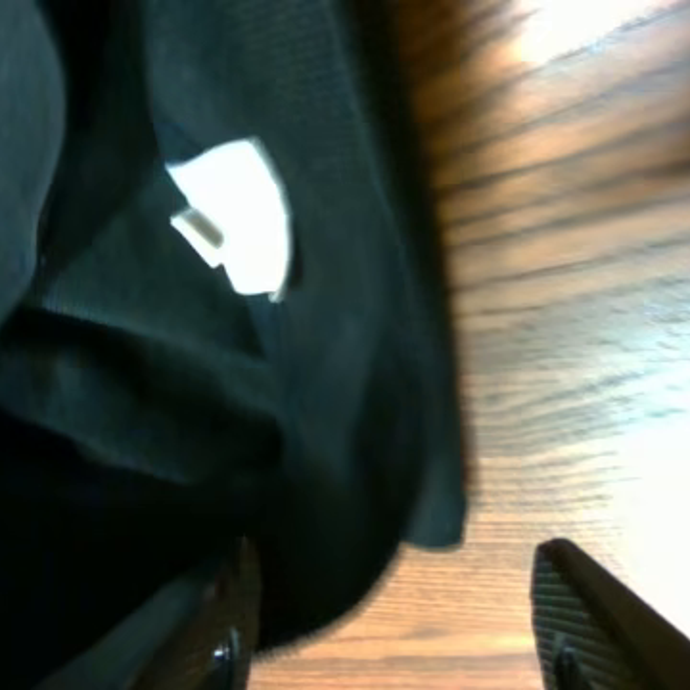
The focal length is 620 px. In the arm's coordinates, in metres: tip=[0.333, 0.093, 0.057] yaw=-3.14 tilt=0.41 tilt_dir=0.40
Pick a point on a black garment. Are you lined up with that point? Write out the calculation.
Black garment: at (73, 414)
Going straight down, the gripper lands at: (499, 345)
Error right in the image: about -0.124 m
Error up in the image: about -0.044 m
Image right, in the arm's axes = (cos(yaw), sin(yaw)) = (cos(-3.14), sin(-3.14)) = (-1.000, -0.002)
Image up, in the arm's axes = (-sin(yaw), cos(yaw)) = (0.002, -1.000)
Move = error right * image right + error up * image up = -0.124 * (-1.000, -0.002) + (-0.044) * (0.002, -1.000) = (0.124, 0.044) m
Target = tip + move = (0.333, 0.093) + (0.124, 0.044) = (0.457, 0.137) m
Distance to move = sqrt(0.124^2 + 0.044^2) = 0.132 m
Lined up (within 0.02 m)? 0.132 >= 0.02, so no
